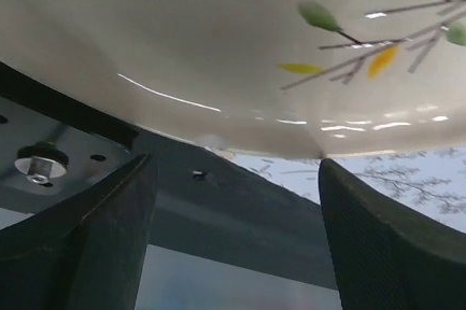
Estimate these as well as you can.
For alignment with the cream plate at (283, 2), the direction of travel is right.
The camera is separated from the cream plate at (283, 2) by 10.4 cm.
